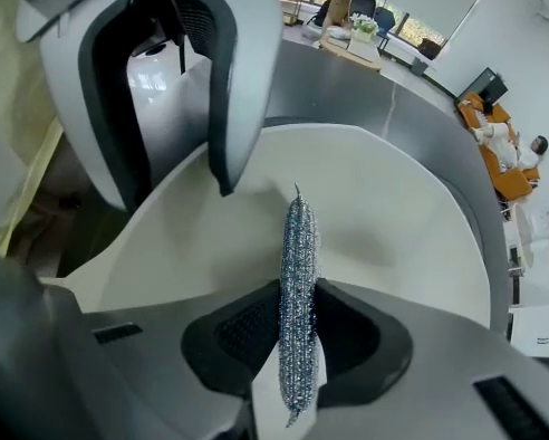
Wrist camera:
Which is at less depth: the scrubber seen at (x=298, y=279) or the pan seen at (x=388, y=211)?
=> scrubber
Could you estimate how far the spot at pixel (x=377, y=92) is from the camera in m? Number only.
=> 0.155
Depth-wise, which is further back, the spot at pixel (x=262, y=341) or the spot at pixel (x=231, y=130)?
=> spot at pixel (x=262, y=341)
Which of these two is further from the camera: the spot at pixel (x=423, y=123), the spot at pixel (x=292, y=250)?
=> spot at pixel (x=423, y=123)
So which is further, the spot at pixel (x=436, y=202) or the spot at pixel (x=350, y=85)?
=> spot at pixel (x=350, y=85)
If you stretched a string from the spot at pixel (x=377, y=92) straight to the pan seen at (x=388, y=211), how long would it be in m? Number only.
=> 0.159
